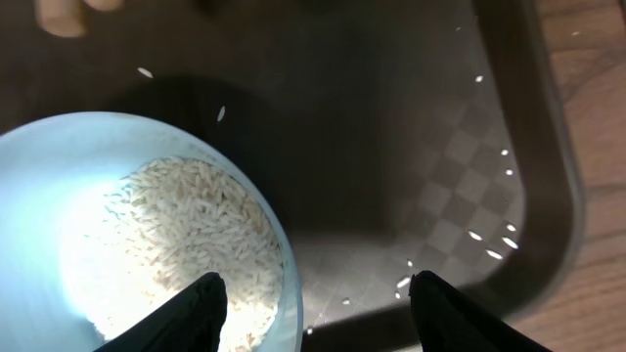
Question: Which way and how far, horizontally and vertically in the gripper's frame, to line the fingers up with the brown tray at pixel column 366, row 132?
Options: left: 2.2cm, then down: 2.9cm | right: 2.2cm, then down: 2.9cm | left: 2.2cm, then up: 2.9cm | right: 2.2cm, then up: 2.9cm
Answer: right: 2.2cm, then up: 2.9cm

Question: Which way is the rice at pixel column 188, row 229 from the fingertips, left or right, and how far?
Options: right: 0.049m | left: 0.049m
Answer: left: 0.049m

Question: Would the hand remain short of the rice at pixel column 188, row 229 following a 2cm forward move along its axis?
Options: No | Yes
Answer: Yes

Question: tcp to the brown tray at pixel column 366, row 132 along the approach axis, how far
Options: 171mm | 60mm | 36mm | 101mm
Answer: 60mm

